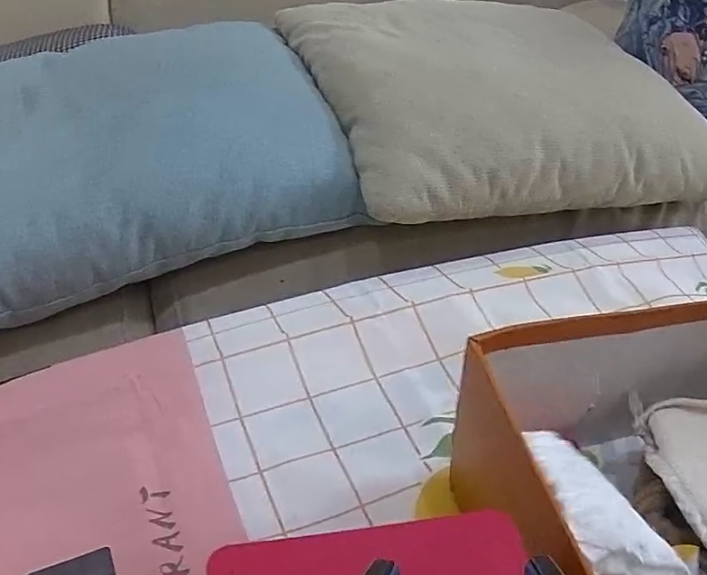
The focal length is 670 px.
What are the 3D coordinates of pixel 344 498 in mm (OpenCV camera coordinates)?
(-7, 124, 385)

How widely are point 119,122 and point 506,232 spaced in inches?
14.52

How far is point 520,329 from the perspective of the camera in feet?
1.077

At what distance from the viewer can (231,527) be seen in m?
0.369

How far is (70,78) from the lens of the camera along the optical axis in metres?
0.631

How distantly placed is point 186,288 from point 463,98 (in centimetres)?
29.7

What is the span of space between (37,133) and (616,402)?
531 mm

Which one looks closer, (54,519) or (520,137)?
(54,519)

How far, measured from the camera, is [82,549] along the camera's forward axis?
0.357m

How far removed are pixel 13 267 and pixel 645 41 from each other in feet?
2.706

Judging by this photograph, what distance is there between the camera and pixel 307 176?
0.561 meters

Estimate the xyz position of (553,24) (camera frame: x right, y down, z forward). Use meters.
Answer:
(0.240, -0.347, 0.798)

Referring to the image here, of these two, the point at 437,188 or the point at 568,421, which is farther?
the point at 437,188

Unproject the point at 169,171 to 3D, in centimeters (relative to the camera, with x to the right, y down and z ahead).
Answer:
(-14.9, -9.6, 52.8)

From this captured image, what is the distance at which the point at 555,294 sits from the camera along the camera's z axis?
0.529 metres

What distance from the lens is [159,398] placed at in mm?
452

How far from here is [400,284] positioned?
547mm

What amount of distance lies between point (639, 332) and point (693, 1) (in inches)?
25.91

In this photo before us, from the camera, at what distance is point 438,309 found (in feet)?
1.663

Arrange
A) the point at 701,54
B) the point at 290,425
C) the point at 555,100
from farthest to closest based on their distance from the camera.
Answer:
1. the point at 701,54
2. the point at 555,100
3. the point at 290,425

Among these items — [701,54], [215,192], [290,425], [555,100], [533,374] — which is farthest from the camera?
[701,54]

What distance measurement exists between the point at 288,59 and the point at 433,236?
26.2 cm

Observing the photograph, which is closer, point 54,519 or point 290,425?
point 54,519
